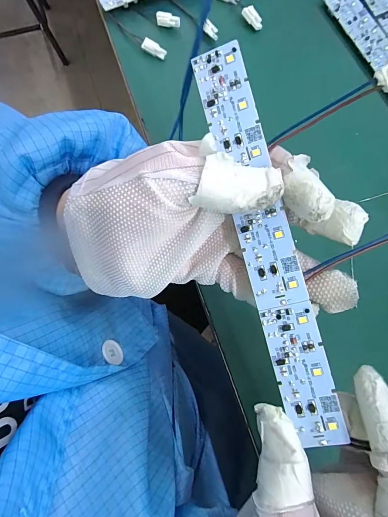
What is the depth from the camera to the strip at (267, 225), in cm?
14.7
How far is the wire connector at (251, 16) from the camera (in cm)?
32.7
